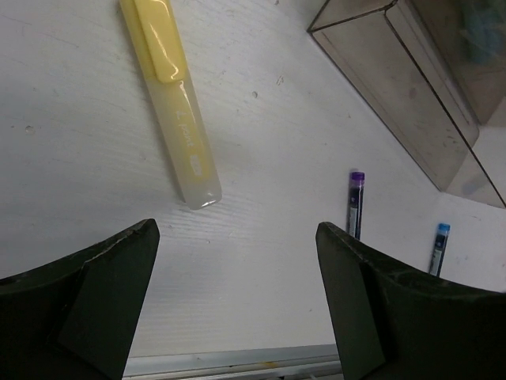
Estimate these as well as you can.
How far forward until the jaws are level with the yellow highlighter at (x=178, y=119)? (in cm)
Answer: ~5.6 cm
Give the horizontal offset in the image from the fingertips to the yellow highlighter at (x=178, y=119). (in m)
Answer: 0.033 m left
